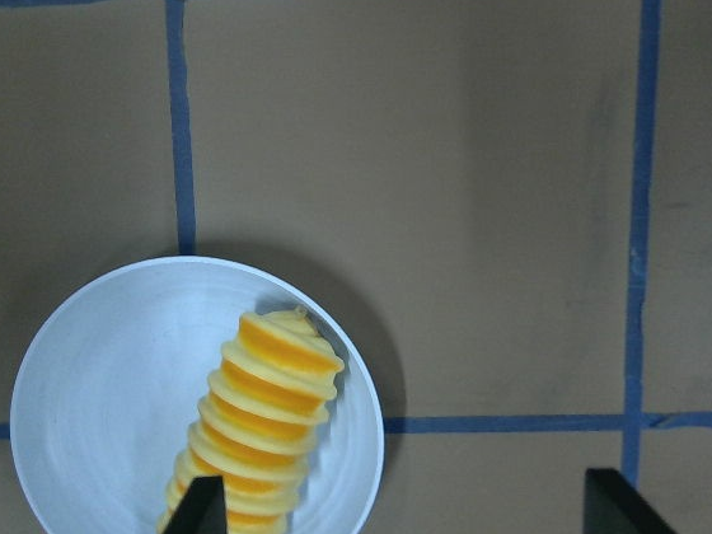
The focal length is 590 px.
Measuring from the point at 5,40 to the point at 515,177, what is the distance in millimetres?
281

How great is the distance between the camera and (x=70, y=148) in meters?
0.321

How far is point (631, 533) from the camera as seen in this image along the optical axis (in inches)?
4.67

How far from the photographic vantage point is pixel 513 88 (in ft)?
1.010

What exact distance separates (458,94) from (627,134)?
0.298 ft

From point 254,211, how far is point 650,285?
0.218 meters

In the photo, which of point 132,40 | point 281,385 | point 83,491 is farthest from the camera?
point 83,491

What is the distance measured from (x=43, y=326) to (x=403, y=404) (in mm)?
196

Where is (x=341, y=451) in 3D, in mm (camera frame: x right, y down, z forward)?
(-8, 104, 331)

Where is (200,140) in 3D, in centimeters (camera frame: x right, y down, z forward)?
(-8.3, -6.8, 31.8)

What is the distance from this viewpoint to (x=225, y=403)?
0.964 ft

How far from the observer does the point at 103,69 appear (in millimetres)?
315

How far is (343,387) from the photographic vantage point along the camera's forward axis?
0.327 metres

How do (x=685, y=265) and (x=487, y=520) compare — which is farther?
(x=487, y=520)

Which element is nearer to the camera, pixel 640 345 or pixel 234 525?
pixel 234 525

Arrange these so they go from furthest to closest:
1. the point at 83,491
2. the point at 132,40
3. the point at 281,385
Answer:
1. the point at 83,491
2. the point at 132,40
3. the point at 281,385

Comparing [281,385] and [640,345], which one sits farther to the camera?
[640,345]

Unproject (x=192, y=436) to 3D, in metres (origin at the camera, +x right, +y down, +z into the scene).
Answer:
(-0.084, 0.087, 0.302)

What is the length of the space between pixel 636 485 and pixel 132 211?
32.2 centimetres

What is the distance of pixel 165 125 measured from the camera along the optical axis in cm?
31.7

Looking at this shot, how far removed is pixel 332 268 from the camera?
326mm

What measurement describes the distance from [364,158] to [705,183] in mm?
180

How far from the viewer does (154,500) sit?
0.345m
